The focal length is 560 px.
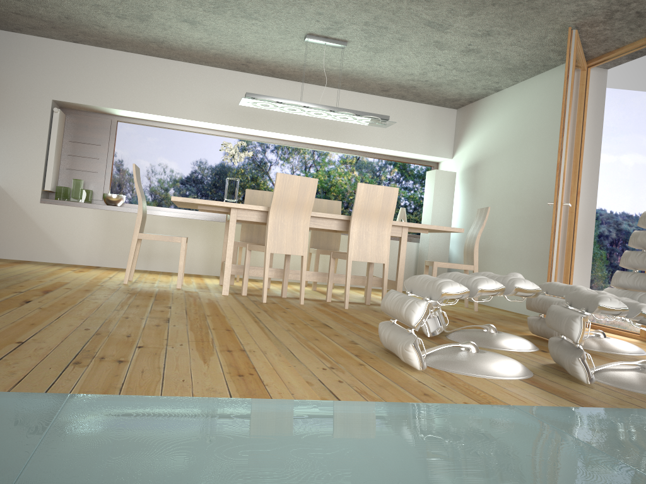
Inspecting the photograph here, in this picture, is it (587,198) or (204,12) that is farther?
(587,198)

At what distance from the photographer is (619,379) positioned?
248 cm

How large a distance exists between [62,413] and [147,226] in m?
5.16

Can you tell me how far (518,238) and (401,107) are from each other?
2.40 metres

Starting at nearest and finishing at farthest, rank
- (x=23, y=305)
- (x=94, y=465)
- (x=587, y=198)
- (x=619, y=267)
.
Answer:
(x=94, y=465) < (x=23, y=305) < (x=587, y=198) < (x=619, y=267)

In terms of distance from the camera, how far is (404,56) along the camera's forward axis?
560cm

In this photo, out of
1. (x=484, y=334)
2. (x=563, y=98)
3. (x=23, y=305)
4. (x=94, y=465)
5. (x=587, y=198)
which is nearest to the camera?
(x=94, y=465)

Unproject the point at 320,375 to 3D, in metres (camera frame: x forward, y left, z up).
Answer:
(2.11, 0.01, -0.57)

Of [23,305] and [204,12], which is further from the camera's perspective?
[204,12]

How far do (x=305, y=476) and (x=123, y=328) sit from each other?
174 centimetres

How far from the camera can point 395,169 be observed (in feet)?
25.1

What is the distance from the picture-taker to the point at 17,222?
238 inches

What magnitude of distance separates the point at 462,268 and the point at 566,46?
220 cm

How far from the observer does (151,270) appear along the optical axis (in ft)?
21.0

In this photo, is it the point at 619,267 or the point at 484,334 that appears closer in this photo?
the point at 484,334

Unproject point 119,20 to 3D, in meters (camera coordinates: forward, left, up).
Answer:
(5.39, 1.96, 1.97)

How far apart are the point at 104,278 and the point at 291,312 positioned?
6.57ft

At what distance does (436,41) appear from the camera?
16.8ft

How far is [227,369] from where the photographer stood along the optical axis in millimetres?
2063

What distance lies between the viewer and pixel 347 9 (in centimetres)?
463

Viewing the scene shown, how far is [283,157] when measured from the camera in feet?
23.7

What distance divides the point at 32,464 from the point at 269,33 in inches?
189

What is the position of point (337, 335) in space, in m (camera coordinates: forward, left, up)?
(3.10, -0.08, -0.61)
